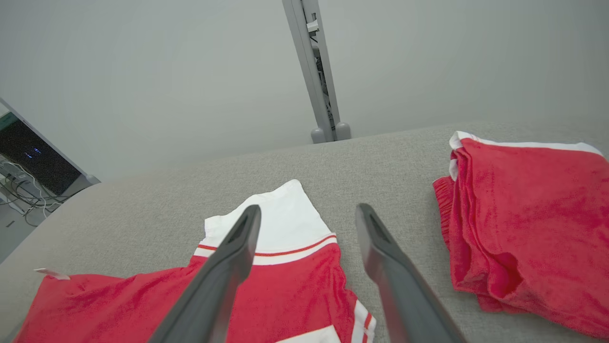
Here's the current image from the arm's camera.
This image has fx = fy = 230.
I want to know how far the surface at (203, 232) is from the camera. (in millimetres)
298

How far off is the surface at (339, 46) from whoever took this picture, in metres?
0.518

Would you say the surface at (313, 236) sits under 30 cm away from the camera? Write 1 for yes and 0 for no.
1

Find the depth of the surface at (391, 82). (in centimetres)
55.7

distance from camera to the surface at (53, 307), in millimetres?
250

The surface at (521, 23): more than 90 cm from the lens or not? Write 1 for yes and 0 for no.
0

